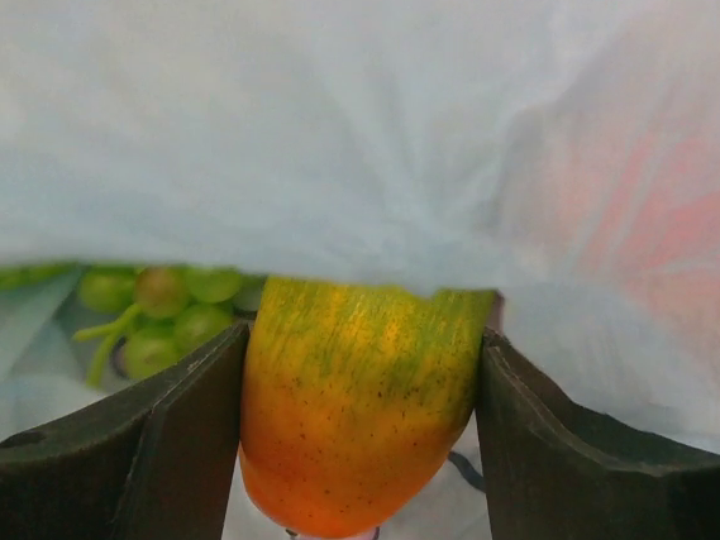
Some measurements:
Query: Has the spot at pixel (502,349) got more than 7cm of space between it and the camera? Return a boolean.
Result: True
